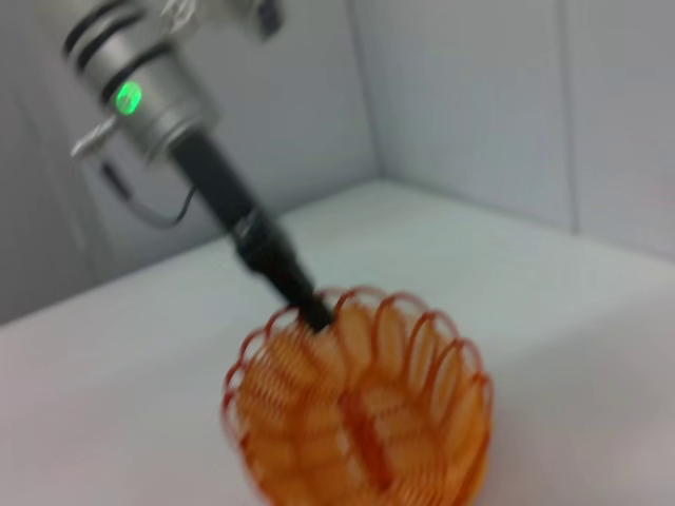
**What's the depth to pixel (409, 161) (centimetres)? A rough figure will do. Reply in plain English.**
From where the picture was taken, pixel (409, 161) is about 89 centimetres away.

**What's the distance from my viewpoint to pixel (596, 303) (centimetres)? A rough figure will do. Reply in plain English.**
Pixel (596, 303) appears at a camera distance of 51 centimetres.

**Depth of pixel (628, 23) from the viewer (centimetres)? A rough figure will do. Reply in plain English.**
In camera coordinates, pixel (628, 23) has a depth of 51 centimetres.

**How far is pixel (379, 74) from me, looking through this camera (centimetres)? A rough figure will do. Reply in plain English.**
Pixel (379, 74) has a depth from the camera of 88 centimetres.

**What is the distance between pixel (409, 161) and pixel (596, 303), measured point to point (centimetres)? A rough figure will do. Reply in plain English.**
In the real scene, pixel (409, 161) and pixel (596, 303) are separated by 42 centimetres, point to point.

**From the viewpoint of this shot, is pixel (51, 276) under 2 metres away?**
Yep.

